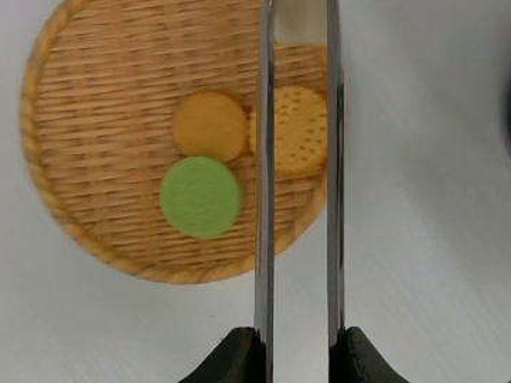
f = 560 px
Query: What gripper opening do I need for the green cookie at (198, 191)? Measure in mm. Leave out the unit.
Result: 44
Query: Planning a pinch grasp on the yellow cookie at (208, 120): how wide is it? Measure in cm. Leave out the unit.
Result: 4.0
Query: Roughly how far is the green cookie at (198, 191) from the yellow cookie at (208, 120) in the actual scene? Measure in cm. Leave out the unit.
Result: 4.0
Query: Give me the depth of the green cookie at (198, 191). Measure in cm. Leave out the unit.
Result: 30.1
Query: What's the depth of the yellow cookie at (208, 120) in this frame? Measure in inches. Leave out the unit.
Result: 12.0
